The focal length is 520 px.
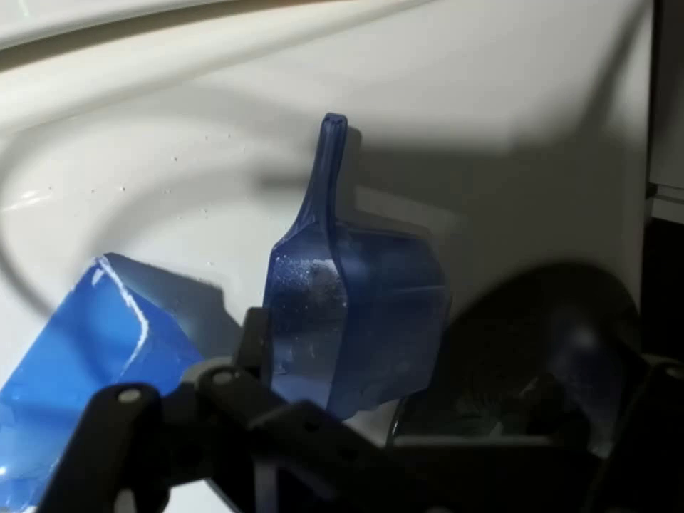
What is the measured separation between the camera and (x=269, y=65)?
0.222 meters

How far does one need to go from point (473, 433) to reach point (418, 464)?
273mm

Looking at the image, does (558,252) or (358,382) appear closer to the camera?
(358,382)

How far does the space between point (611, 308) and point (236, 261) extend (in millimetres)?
283

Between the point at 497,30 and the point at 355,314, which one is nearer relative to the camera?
the point at 355,314

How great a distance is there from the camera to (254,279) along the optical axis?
0.247 meters

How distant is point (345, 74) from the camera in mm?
240

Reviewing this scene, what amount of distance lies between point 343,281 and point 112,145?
0.105 metres

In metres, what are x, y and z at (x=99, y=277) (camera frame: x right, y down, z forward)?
(-0.099, 0.009, 0.209)

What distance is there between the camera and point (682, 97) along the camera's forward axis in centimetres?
141.9

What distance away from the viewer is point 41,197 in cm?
19.2

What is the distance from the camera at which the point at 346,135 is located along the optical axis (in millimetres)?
247

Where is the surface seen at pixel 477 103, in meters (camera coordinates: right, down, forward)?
(0.072, -0.081, 0.282)

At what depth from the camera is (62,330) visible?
0.684 feet

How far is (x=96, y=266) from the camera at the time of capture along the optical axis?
207 millimetres

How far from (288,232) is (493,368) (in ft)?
0.572

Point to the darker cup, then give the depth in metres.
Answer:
[356,306], 0.209 metres

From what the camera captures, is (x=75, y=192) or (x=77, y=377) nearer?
(x=75, y=192)
